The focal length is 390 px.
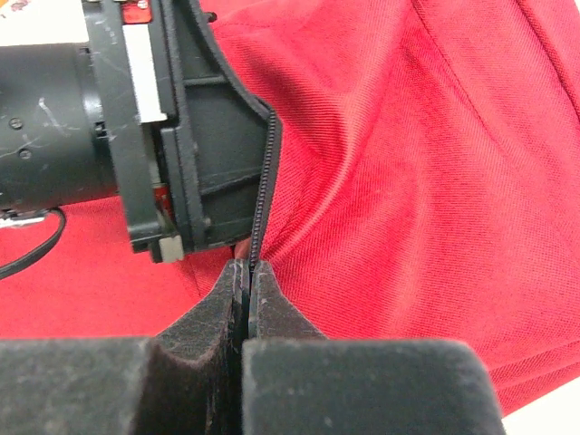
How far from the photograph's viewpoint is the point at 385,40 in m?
0.183

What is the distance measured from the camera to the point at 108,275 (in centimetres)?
25.7

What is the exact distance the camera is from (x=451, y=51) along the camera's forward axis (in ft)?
0.723

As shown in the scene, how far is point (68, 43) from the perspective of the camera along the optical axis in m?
0.125

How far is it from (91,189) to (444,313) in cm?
15.8

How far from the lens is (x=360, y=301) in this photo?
0.189 metres

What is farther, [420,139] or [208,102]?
[420,139]

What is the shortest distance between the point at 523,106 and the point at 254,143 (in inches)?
5.71

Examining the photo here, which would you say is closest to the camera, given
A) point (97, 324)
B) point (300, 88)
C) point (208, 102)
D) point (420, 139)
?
point (208, 102)

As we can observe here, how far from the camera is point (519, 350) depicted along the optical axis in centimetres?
18.2

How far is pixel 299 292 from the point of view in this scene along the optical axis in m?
0.187

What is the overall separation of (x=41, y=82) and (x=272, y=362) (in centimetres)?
12.5

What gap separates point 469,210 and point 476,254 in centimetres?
2.1

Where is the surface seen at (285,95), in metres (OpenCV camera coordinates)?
(-0.003, -0.058, 0.188)

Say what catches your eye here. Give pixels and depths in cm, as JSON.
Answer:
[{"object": "bag", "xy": [442, 181], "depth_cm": 19.8}]

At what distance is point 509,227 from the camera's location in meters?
0.188

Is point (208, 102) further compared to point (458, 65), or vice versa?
point (458, 65)

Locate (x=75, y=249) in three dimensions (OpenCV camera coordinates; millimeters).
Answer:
(-146, 22, 258)
